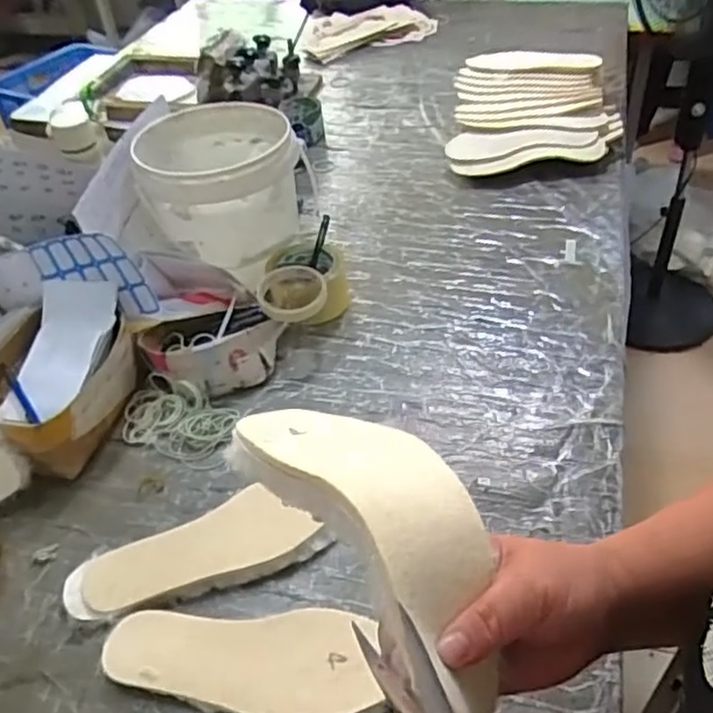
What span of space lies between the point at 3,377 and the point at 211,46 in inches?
31.86

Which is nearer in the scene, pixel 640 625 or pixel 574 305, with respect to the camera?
pixel 640 625

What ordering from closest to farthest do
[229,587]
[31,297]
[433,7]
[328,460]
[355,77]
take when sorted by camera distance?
[328,460], [229,587], [31,297], [355,77], [433,7]

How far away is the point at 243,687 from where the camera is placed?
528 millimetres

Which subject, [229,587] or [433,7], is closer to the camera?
[229,587]

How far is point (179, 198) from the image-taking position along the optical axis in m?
0.828

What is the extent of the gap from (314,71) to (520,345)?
0.986 meters

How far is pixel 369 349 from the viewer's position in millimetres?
844

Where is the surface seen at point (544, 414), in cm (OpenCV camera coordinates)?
(20.8, 6.4, 72.9)

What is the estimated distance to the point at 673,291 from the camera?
1948 millimetres

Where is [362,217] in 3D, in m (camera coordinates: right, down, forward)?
(0.010, -0.225, 1.089)

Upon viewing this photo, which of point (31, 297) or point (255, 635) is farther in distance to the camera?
point (31, 297)

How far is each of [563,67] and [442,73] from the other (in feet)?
0.897

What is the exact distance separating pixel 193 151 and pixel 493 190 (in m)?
0.476

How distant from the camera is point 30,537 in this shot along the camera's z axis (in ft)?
2.238

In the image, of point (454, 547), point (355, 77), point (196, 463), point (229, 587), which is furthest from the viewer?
point (355, 77)

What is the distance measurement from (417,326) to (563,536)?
0.346 meters

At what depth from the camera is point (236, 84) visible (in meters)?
1.316

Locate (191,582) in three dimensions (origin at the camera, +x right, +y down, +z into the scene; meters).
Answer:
(-0.148, 0.204, 0.608)

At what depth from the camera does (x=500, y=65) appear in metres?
1.305

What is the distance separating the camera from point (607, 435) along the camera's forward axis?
0.694 metres

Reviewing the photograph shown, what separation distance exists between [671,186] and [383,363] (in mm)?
1437

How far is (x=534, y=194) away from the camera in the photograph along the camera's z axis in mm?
1076
